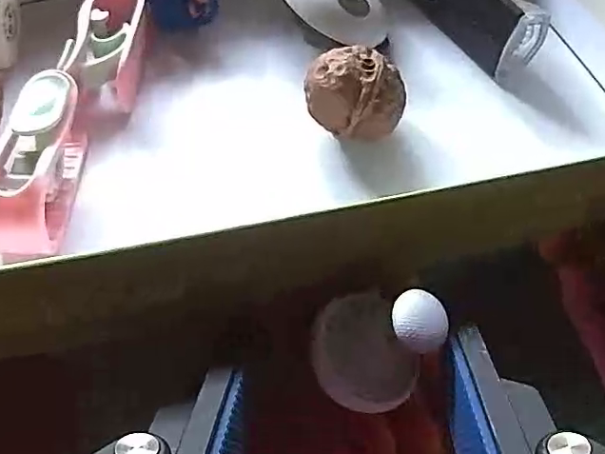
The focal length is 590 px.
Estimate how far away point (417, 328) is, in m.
0.103
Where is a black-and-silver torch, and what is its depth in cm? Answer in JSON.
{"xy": [469, 2], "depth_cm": 19.3}
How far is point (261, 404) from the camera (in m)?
0.121
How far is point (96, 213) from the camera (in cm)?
14.2
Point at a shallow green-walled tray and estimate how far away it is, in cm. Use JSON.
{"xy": [160, 283], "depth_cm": 10.7}
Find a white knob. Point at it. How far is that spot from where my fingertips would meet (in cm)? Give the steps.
Where the fingertips would meet: pixel (348, 339), depth: about 13.1 cm
White knob: pixel (419, 321), depth: about 10.3 cm
Forward = object depth - fingertip depth = 10.3 - 13.1 = -2.8 cm
Right of the fingertips: about 1.3 cm
Down from the fingertips: about -1.1 cm
Straight-line distance = sqrt(forward^2 + right^2 + down^2) = sqrt((-2.8)^2 + 1.3^2 + (-1.1)^2) = 3.3 cm
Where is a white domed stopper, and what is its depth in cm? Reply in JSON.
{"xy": [336, 2], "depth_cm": 17.9}
